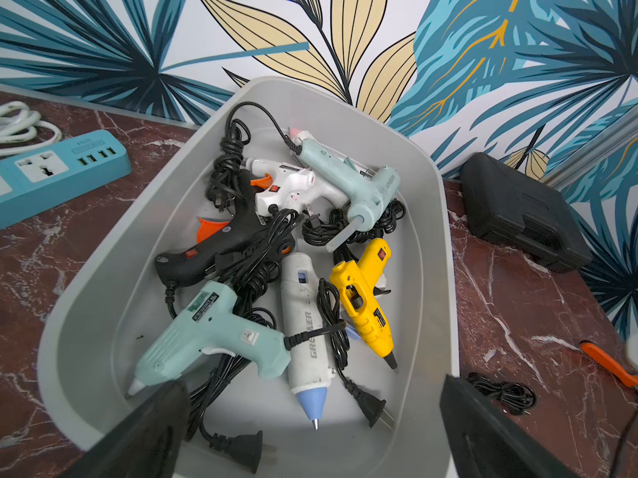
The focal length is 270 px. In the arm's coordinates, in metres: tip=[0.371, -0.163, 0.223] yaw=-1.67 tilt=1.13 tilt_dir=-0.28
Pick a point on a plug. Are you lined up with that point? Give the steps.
Plug: pixel (241, 447)
Where the gripper would land if lowered vertically: (236, 425)
Gap right in the picture ≈ 0.006 m
Gap up in the picture ≈ -0.016 m
Picture right, in the arm's axes = (cos(yaw), sin(yaw)) = (cos(-1.67), sin(-1.67)) = (-0.099, -0.995)
Picture up, in the arm's axes = (-sin(yaw), cos(yaw)) = (0.995, -0.099)
Move = gap right * picture right + gap up * picture up = 0.006 * (-0.099, -0.995) + (-0.016) * (0.995, -0.099) = (-0.017, -0.004) m
Goal = tip + move = (0.371, -0.163) + (-0.017, -0.004) = (0.354, -0.167) m
Distance to move = sqrt((-0.017)^2 + (-0.004)^2) = 0.017 m
Lined up (within 0.02 m)? 0.017 < 0.02, so yes
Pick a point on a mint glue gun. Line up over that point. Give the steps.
Mint glue gun: pixel (369, 193)
Where the gripper would land if lowered vertically: (236, 425)
Gap right in the picture ≈ 0.127 m
Gap up in the picture ≈ 0.248 m
Picture right, in the arm's axes = (cos(yaw), sin(yaw)) = (cos(-1.67), sin(-1.67)) = (-0.099, -0.995)
Picture up, in the arm's axes = (-sin(yaw), cos(yaw)) = (0.995, -0.099)
Move = gap right * picture right + gap up * picture up = 0.127 * (-0.099, -0.995) + 0.248 * (0.995, -0.099) = (0.234, -0.151) m
Goal = tip + move = (0.371, -0.163) + (0.234, -0.151) = (0.605, -0.314) m
Distance to move = sqrt(0.234^2 + (-0.151)^2) = 0.278 m
Already lined up (within 0.02 m)? 0.278 >= 0.02, so no
